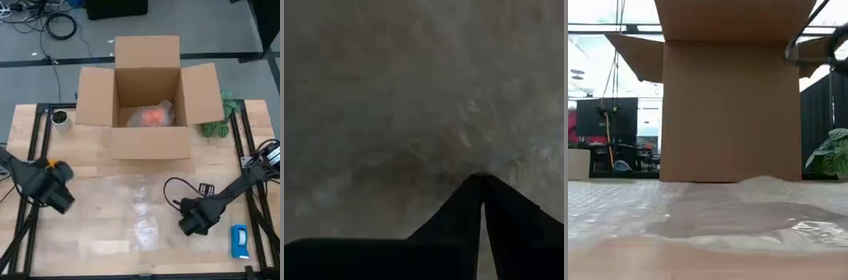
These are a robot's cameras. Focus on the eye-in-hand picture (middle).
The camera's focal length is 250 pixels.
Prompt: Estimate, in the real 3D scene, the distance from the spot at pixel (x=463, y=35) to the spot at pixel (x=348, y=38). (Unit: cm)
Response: 3.4 centimeters

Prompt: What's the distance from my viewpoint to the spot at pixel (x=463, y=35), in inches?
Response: 3.1 inches

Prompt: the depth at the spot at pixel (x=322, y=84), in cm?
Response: 7.6 centimeters

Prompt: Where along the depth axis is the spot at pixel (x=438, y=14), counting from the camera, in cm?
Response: 7.6 centimeters

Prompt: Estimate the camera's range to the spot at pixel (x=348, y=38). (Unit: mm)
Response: 74 millimeters

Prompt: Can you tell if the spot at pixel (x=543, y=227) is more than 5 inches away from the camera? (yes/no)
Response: no

